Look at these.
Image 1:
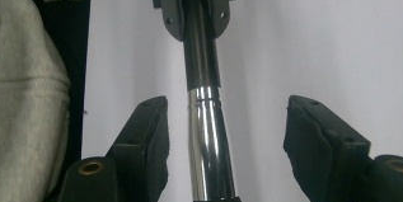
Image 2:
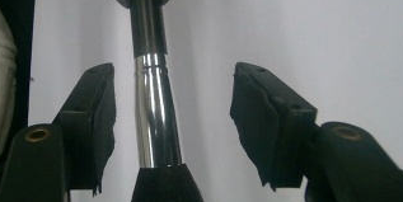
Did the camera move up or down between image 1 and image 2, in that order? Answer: down
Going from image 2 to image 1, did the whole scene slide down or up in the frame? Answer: down
